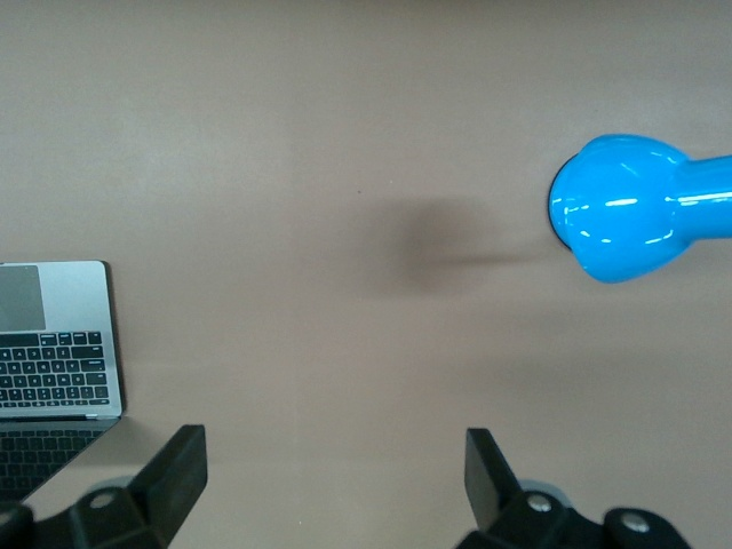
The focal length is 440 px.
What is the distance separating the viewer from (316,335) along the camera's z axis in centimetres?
58.3

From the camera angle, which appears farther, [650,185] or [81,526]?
[650,185]

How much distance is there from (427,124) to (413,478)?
47.4 cm

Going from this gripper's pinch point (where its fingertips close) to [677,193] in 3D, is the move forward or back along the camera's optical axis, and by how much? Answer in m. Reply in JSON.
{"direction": "forward", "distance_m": 0.131}

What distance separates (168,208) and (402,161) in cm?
30.0

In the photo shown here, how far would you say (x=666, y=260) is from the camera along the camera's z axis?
32.3cm

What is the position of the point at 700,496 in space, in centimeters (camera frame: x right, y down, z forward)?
(46.7, 31.1, 61.9)

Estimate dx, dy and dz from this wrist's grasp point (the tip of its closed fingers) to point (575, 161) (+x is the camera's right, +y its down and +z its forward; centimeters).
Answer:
(18.6, -15.6, 20.8)

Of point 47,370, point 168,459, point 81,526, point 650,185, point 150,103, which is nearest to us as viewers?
point 81,526

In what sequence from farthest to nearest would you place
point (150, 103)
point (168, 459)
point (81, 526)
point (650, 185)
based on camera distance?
point (150, 103) → point (650, 185) → point (168, 459) → point (81, 526)

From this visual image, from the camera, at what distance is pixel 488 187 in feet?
1.83

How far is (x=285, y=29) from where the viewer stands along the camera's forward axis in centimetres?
52.9

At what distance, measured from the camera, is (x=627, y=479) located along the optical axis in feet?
2.02

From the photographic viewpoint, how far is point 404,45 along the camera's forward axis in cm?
53.3

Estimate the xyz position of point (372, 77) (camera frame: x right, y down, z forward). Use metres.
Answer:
(0.004, -0.243, 0.538)

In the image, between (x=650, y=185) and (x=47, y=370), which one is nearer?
(x=650, y=185)

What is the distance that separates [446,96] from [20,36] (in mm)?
519

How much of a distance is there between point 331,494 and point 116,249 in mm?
437

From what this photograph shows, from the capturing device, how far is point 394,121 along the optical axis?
0.55 metres

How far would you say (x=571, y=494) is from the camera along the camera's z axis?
0.62m

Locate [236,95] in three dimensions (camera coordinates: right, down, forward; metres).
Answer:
(-0.163, -0.222, 0.540)

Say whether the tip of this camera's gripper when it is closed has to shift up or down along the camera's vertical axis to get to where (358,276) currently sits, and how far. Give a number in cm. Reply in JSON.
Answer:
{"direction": "up", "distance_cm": 6.0}

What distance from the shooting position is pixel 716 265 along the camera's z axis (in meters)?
0.57

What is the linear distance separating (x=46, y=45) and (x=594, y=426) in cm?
85.4

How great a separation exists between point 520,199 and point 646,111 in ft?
0.62

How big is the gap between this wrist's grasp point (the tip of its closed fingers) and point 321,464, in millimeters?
491

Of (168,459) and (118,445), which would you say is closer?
(168,459)
